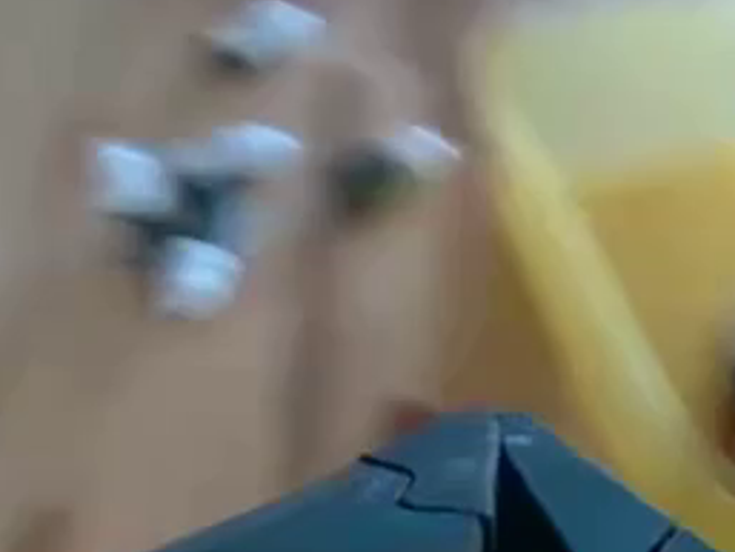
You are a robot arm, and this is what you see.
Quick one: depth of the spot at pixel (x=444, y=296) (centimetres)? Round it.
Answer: 31 cm
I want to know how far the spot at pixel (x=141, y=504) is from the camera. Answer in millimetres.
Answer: 269 mm
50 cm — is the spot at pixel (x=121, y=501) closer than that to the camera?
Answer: yes
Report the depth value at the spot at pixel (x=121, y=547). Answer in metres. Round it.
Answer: 0.26 m
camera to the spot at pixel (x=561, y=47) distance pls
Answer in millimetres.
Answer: 404 mm
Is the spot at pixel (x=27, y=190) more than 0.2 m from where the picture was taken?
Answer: yes
